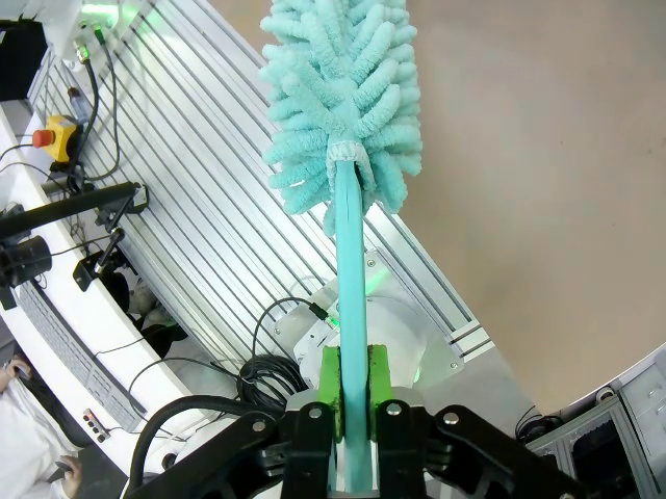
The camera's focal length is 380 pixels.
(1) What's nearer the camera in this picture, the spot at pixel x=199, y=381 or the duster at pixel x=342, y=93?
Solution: Closer: the duster at pixel x=342, y=93
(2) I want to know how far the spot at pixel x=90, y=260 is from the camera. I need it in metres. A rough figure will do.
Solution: Roughly 0.60 metres.
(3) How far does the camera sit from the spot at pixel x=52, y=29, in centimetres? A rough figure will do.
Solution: Depth: 44 centimetres.
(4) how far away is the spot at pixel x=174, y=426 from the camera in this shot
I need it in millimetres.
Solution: The camera is 652 millimetres from the spot at pixel x=174, y=426.
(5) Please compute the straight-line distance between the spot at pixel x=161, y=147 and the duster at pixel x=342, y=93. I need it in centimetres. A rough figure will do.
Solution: I'd say 56 centimetres.
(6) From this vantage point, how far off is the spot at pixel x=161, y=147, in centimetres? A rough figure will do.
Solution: I'd say 58 centimetres.
